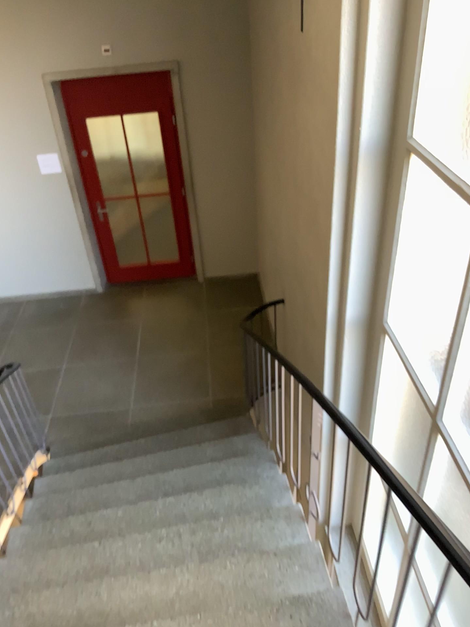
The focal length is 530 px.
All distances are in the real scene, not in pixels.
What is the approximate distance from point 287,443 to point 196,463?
2.26ft

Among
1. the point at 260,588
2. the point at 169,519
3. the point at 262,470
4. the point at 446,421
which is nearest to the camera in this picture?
the point at 446,421

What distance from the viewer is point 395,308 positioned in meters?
2.47

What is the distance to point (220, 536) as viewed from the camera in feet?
8.78

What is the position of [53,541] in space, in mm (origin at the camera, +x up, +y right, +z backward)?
(-1206, -957, -2800)

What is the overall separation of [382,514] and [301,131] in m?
1.87

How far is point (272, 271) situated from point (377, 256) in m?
2.40

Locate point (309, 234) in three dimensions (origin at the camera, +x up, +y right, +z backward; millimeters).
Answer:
(426, 401, -2845)

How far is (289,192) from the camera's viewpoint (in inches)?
147

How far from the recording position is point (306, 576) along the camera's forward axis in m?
2.33

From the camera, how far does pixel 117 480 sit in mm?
3483

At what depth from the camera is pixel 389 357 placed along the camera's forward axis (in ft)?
8.79

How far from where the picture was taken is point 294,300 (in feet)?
12.9

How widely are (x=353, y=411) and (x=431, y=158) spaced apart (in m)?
1.67

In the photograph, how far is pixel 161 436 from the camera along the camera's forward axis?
4.15 m

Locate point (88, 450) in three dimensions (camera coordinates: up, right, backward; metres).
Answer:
(-1.05, -1.12, -4.04)

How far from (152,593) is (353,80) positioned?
2309 millimetres

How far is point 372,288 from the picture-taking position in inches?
99.5

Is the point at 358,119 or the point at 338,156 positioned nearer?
the point at 358,119

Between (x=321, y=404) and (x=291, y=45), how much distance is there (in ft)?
6.70

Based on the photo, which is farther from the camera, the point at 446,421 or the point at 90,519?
the point at 90,519

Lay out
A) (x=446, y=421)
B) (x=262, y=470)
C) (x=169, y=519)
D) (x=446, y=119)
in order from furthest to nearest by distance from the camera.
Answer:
(x=262, y=470) → (x=169, y=519) → (x=446, y=119) → (x=446, y=421)

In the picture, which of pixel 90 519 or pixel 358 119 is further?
pixel 90 519
